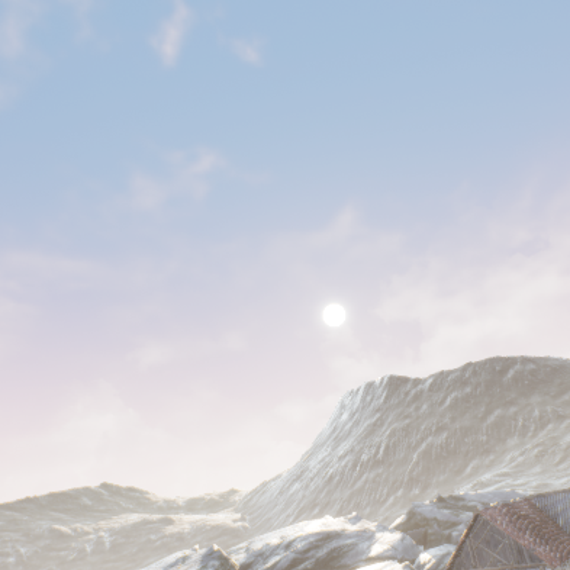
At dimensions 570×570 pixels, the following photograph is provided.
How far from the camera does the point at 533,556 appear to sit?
65.9 ft

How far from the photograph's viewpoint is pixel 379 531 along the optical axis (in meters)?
37.4

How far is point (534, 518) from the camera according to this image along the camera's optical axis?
2383 cm

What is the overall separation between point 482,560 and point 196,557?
21.3 m

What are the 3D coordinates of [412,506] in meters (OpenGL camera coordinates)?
(12.77, -22.40, -42.27)

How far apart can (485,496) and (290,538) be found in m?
19.4

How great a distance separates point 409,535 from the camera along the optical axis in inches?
1558

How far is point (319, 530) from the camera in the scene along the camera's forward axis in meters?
37.4

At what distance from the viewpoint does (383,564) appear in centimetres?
3083

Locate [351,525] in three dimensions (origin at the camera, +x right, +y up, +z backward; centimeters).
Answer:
(622, -2222, -3920)

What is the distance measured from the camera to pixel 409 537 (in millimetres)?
36303

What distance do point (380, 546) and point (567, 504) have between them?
15743 mm

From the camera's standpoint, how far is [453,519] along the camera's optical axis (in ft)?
127

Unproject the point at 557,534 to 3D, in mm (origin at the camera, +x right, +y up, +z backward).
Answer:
(15284, -14186, -22755)

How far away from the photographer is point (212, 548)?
33707 millimetres
